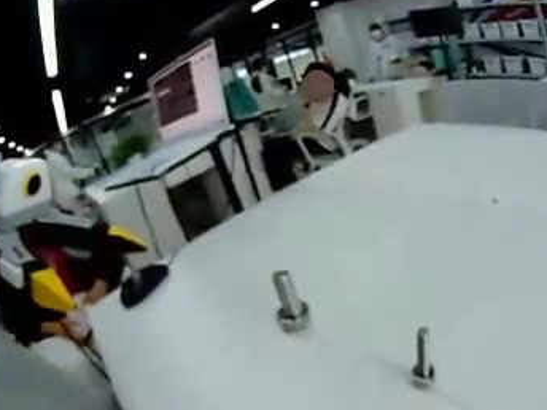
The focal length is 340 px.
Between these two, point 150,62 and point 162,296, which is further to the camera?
point 150,62

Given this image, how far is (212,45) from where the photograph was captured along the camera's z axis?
79.4cm

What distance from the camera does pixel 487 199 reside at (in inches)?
19.03

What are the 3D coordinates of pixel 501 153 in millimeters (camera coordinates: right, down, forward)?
(535, -153, 671)

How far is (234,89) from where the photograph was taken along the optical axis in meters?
1.82

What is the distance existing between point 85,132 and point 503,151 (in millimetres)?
4873

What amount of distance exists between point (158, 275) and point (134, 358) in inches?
7.67

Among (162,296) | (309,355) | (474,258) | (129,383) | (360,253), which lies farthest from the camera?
(162,296)

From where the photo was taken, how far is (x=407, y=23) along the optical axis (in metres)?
3.55

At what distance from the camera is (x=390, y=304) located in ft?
1.09

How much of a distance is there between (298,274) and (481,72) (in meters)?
4.57

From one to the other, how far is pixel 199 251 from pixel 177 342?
0.26 metres

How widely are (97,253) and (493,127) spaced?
108.6 cm

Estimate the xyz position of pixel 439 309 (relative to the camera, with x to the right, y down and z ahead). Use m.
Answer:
(0.169, 0.098, 0.301)

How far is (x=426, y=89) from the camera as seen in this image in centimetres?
314.7

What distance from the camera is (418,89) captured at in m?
3.15

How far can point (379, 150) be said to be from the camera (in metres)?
0.92

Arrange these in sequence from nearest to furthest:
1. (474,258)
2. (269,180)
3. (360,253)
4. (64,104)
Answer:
(474,258) → (360,253) → (269,180) → (64,104)

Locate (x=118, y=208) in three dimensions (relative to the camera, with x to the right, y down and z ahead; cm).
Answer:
(-95.7, -0.9, 195.6)

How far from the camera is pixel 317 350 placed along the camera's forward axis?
0.30 metres

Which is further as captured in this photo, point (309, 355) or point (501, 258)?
point (501, 258)

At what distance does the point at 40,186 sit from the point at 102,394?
25.2 centimetres

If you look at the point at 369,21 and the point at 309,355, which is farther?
the point at 369,21
